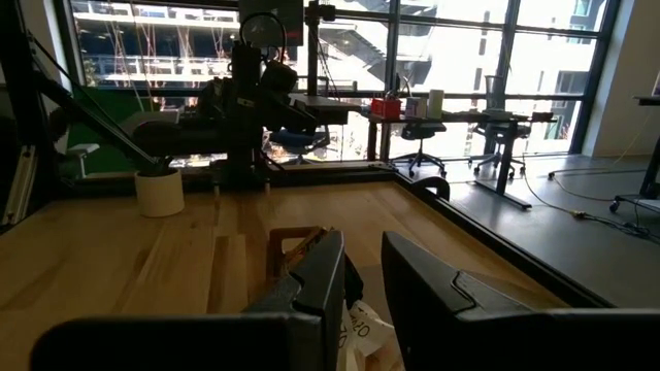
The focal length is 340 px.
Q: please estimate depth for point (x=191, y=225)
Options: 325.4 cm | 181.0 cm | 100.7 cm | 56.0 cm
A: 56.0 cm
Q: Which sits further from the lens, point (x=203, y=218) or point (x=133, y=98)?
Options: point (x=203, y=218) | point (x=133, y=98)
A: point (x=133, y=98)
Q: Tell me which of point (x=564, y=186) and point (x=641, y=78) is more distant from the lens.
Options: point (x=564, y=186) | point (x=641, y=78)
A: point (x=641, y=78)
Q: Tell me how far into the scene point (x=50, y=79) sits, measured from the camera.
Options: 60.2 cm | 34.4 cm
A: 60.2 cm
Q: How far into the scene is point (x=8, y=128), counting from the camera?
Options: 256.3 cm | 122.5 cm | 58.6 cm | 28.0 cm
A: 58.6 cm
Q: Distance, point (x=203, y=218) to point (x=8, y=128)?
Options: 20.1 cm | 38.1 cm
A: 38.1 cm
